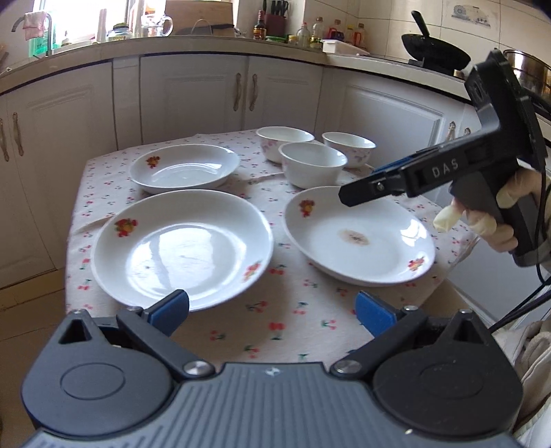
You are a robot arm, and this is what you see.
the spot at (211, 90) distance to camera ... 764 millimeters
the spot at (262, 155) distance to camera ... 511 millimeters
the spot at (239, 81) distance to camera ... 796 millimeters
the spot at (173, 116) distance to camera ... 744 millimeters
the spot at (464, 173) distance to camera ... 125 millimeters
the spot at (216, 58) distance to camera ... 701 millimeters
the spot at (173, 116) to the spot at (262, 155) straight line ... 446 millimeters
